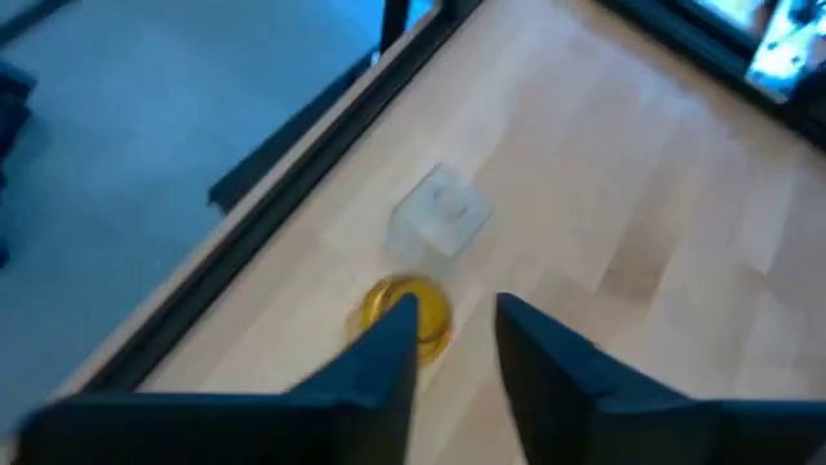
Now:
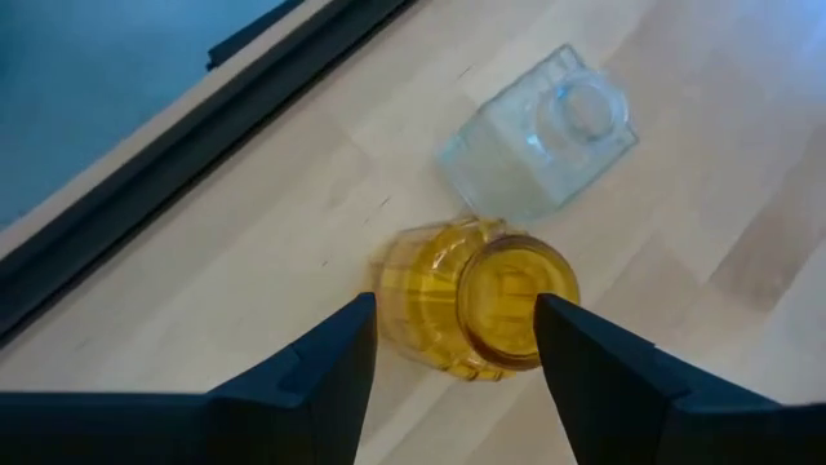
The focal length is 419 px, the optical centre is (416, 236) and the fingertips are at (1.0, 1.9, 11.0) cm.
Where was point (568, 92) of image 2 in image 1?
[439, 194]
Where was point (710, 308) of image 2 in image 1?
[603, 308]
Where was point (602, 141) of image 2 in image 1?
[461, 219]
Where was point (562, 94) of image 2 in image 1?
[436, 196]
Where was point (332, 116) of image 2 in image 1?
[309, 228]
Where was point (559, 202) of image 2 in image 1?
[452, 256]
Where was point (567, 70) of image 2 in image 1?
[438, 182]
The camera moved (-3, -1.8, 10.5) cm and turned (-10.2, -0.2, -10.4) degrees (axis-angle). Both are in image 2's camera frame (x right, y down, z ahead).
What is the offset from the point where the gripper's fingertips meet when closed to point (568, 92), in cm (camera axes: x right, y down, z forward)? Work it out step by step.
In image 1: (439, 194)
Lens distortion: small
Corrected for the turn = (439, 194) rotated by (10.2, 0.2, 10.4) degrees = (456, 122)
Disparity in x = 456 − 568 = -112 px
Pixels from centre = 456 − 416 = 40 px
Depth = (focal length × move right − pixels from centre × move ahead) ÷ disparity = (419 × (-3) − 40 × 10.5) ÷ (-112) = (-1257 − 420) ÷ (-112) = -1677 ÷ (-112) = 15.0 cm
Right of the camera = (x − centre x) × depth ÷ focal length = (568 − 416) × 15.0 ÷ 419 = 5.4 cm
Down from the camera = (y − centre y) × depth ÷ focal length = (92 − 236) × 15.0 ÷ 419 = -5.2 cm
From the fingertips = (right, down, depth) − fingertips = (5.4, -5.2, 15.0) − (1.0, 1.9, 11.0) = (4.4, -7.1, 4.0) cm
If I closed now, would that point be between the fingertips? no
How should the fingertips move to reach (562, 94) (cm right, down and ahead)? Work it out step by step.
In image 1: (436, 196)
Lens distortion: small
Corrected for the turn = (436, 196) rotated by (10.2, 0.2, 10.4) degrees = (452, 124)
Disparity in x = 452 − 562 = -110 px
Pixels from centre = 452 − 416 = 36 px
Depth = (focal length × move right − pixels from centre × move ahead) ÷ disparity = (419 × (-3) − 36 × 10.5) ÷ (-110) = (-1257 − 378) ÷ (-110) = -1635 ÷ (-110) = 14.9 cm
Right of the camera = (x − centre x) × depth ÷ focal length = (562 − 416) × 14.9 ÷ 419 = 5.2 cm
Down from the camera = (y − centre y) × depth ÷ focal length = (94 − 236) × 14.9 ÷ 419 = -5.0 cm
From the fingertips = (right, down, depth) − fingertips = (5.2, -5.0, 14.9) − (1.0, 1.9, 11.0) = (4.2, -6.9, 3.9) cm
If I closed now, would that point be between the fingertips? no
